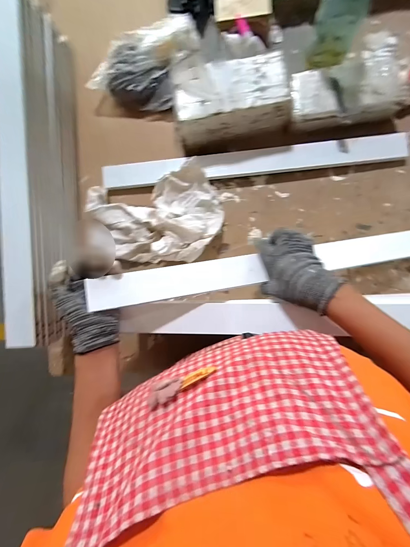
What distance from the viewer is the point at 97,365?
0.349 meters

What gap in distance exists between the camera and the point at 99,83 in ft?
1.829

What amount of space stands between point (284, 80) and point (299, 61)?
0.174 metres

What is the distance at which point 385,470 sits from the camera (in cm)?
13.9

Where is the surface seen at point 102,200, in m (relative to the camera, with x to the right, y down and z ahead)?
(-0.235, -0.167, 0.570)

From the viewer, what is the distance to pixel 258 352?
0.228 m

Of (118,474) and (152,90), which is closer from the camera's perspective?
(118,474)

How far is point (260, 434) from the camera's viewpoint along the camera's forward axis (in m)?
0.169

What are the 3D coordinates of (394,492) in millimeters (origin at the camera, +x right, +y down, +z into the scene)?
(100, 116, 131)

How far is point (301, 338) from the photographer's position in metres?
0.242

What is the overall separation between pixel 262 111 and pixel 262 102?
0.017 m

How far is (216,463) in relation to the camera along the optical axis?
6.89 inches

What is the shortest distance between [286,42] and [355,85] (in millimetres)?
220

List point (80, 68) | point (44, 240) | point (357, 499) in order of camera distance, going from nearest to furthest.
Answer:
point (357, 499) → point (44, 240) → point (80, 68)

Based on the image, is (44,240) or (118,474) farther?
(44,240)

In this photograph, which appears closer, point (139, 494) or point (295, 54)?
point (139, 494)

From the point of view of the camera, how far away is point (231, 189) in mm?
571

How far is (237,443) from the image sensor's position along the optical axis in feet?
0.576

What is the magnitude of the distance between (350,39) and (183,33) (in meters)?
0.330

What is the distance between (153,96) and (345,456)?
27.35 inches

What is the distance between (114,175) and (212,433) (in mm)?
560

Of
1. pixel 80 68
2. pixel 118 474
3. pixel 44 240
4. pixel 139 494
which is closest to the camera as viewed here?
pixel 139 494

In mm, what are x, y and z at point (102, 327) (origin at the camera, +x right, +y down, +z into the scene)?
(-148, 79, 358)
